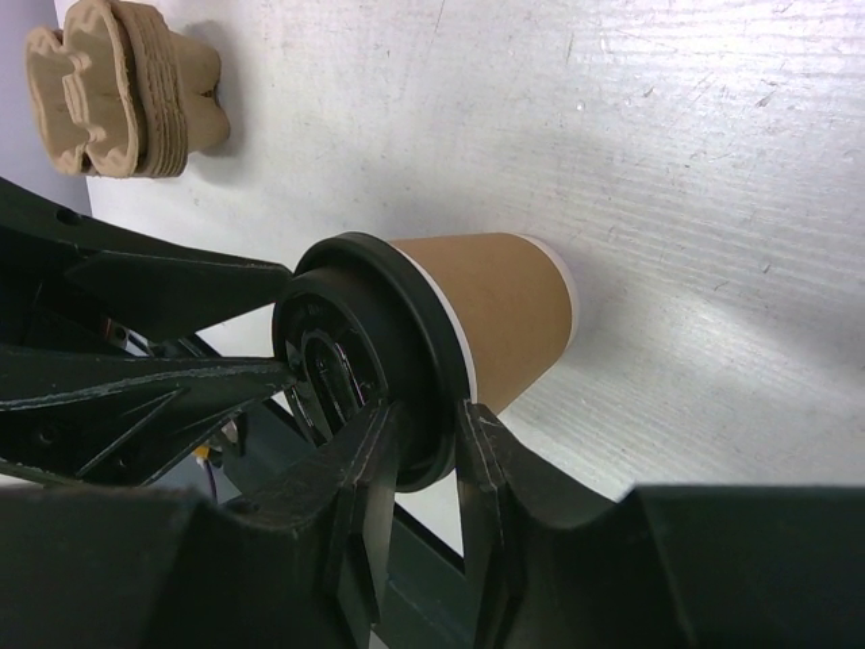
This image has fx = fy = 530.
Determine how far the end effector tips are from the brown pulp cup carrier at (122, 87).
11.1 inches
